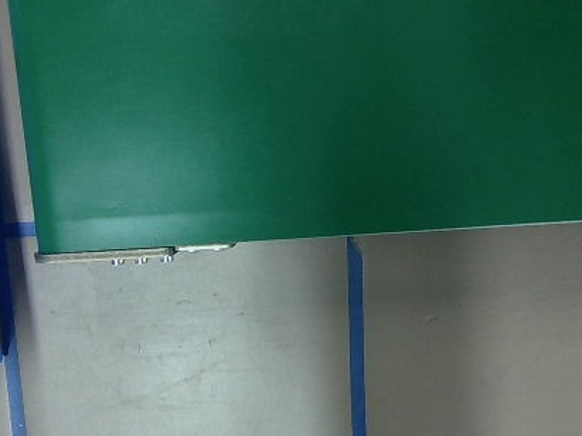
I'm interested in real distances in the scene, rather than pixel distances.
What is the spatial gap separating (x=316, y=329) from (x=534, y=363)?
154mm

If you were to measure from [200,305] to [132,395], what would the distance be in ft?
0.267

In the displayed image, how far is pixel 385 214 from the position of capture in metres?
0.373

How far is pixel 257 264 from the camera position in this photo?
0.446 meters

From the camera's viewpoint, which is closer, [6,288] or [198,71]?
[198,71]

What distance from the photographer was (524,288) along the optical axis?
1.463 feet

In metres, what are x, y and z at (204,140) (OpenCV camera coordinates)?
(-0.048, -0.043, 0.371)

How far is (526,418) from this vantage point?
1.490ft

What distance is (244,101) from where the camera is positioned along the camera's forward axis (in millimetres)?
369

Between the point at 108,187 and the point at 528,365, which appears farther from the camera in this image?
the point at 528,365

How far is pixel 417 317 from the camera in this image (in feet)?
1.471

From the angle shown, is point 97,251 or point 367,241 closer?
point 97,251

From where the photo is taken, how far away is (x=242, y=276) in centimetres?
44.7

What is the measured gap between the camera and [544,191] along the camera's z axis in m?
0.371

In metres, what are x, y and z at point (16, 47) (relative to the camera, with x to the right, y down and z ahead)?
(-0.150, -0.093, 0.367)

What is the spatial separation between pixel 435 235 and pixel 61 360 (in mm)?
272

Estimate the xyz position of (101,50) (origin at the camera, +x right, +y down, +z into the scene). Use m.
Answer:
(-0.104, -0.091, 0.367)

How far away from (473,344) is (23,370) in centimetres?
31.4

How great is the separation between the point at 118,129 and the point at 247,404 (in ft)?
0.686

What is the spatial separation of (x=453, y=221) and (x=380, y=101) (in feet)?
0.260

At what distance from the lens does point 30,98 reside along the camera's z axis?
0.370 m
